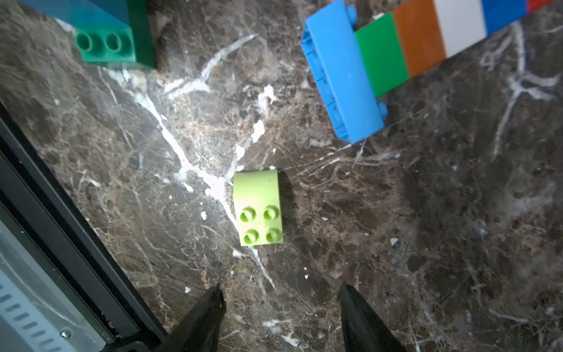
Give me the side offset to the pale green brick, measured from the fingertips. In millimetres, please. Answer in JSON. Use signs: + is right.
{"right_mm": -15}
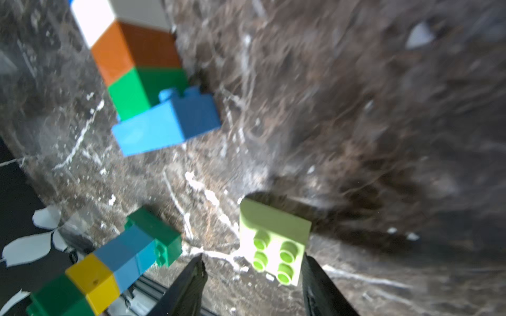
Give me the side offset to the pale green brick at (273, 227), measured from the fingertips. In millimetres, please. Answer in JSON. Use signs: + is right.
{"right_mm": 13}
